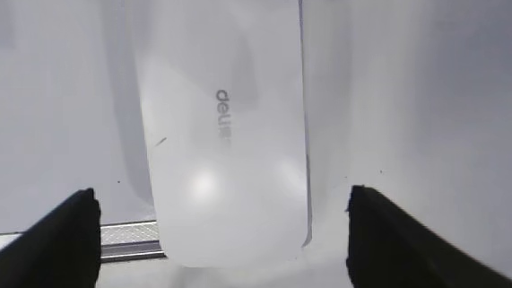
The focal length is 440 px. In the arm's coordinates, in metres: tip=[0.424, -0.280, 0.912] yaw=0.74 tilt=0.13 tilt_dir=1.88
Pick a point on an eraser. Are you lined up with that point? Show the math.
Eraser: at (218, 96)
Spot straight below the gripper: (213, 147)
Error right in the picture ≈ 0.003 m
Error up in the picture ≈ 0.019 m
Picture right, in the arm's axes = (cos(yaw), sin(yaw)) = (cos(0.74), sin(0.74)) = (0.738, 0.674)
Picture up, in the arm's axes = (-sin(yaw), cos(yaw)) = (-0.674, 0.738)
Move = error right · picture right + error up · picture up = 0.003 · (0.738, 0.674) + 0.019 · (-0.674, 0.738) = (-0.011, 0.016) m
Goal = tip + move = (0.424, -0.280) + (-0.011, 0.016) = (0.413, -0.264) m
Length of the move = √((-0.011)² + 0.016²) = 0.019 m
Lined up (within 0.02 m)? 0.019 < 0.02, so yes
